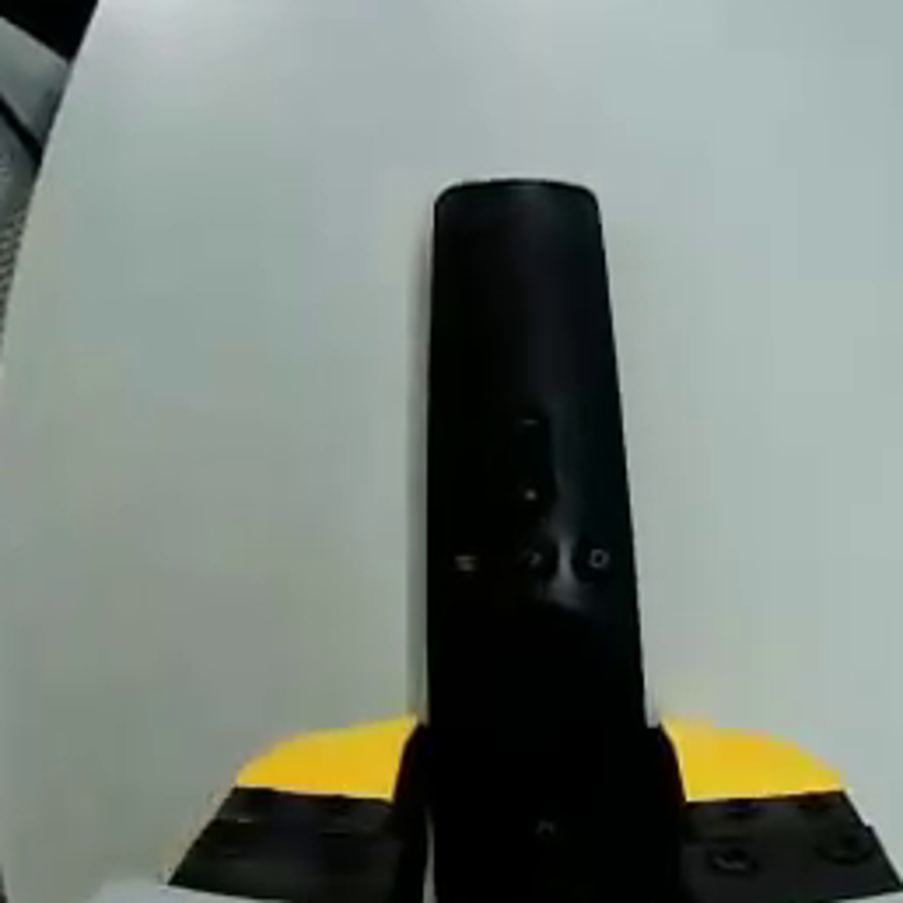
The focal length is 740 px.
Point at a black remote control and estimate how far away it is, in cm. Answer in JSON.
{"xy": [540, 743], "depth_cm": 10.8}
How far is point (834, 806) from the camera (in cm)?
7.6
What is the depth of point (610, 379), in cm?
14.1
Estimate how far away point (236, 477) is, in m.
0.152
